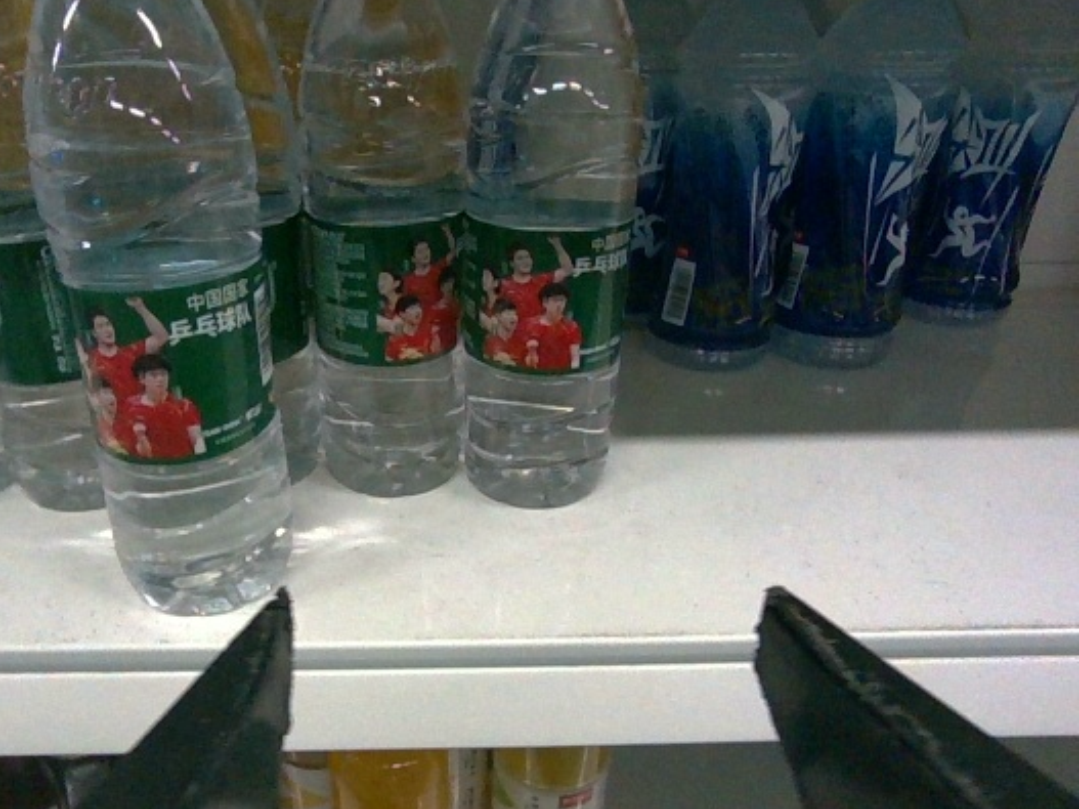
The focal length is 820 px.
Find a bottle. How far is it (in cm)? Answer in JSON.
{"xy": [140, 132], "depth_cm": 21.0}
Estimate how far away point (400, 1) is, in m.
0.269
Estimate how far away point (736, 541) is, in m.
0.317
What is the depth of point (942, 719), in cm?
7.5
